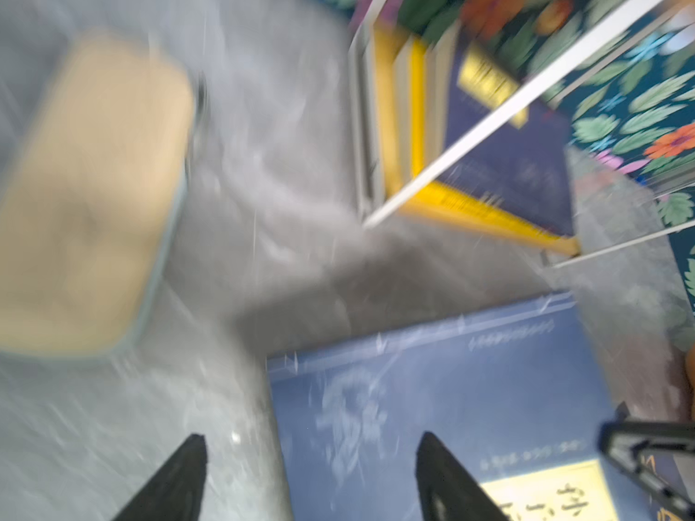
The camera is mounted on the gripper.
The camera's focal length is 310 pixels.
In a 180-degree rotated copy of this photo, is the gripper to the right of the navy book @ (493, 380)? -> yes
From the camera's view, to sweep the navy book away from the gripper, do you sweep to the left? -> no
